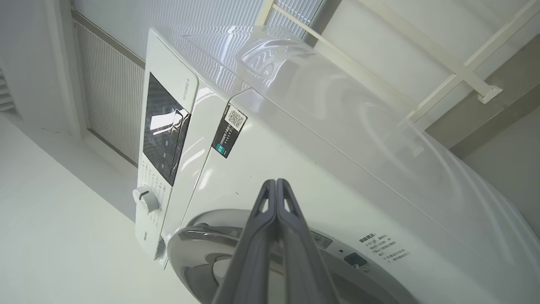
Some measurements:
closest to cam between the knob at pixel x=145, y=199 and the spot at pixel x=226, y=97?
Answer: the spot at pixel x=226, y=97
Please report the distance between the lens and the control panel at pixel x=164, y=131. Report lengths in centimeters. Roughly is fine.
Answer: 27 cm
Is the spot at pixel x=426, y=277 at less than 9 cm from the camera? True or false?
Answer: false
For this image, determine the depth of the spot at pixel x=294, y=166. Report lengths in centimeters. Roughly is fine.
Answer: 20 cm
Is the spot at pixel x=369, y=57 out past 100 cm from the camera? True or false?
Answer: false
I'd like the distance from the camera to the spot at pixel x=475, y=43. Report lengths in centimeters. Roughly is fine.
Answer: 66 cm
